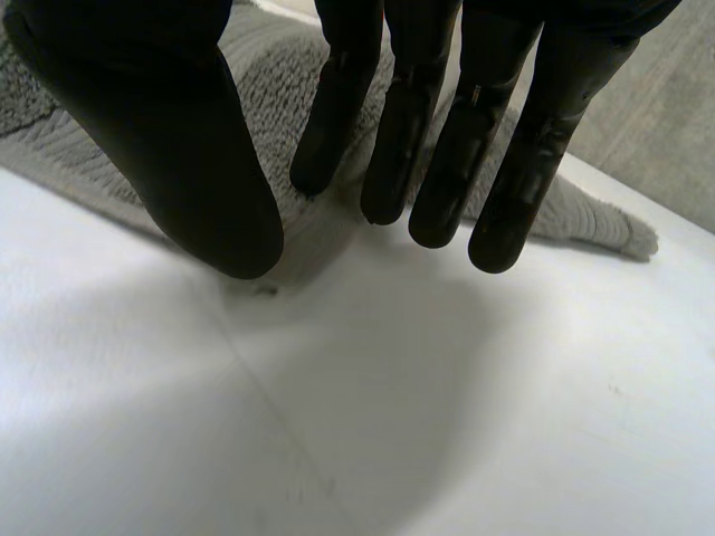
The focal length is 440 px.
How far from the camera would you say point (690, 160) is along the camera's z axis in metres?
0.468

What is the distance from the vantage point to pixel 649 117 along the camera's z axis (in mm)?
489

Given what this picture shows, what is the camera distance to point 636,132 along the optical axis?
1.638 ft

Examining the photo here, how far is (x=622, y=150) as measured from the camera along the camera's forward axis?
20.15 inches

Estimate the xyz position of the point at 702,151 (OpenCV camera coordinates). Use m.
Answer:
(0.368, -0.119, 0.460)

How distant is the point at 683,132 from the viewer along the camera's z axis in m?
0.469

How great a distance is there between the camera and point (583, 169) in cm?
51.0

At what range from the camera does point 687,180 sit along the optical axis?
0.471 m

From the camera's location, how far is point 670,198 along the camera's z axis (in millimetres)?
484

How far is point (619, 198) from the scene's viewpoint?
45.9cm
